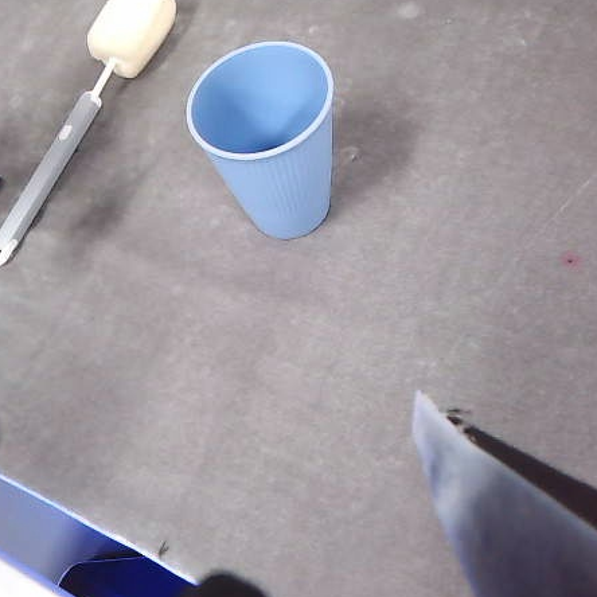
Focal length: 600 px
Prompt: how far are the fingertips from the ribbed blue plastic cup?
Response: 30.1 cm.

Prompt: Is the gripper going to be short of the grey handle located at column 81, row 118 even after moving 20 cm in the direction it points? Reply YES or NO.
Response: YES.

Prompt: what's the in-plane offset to the grey handle from the tool tip's line
Response: 10.8 cm to the left, 3.1 cm up.

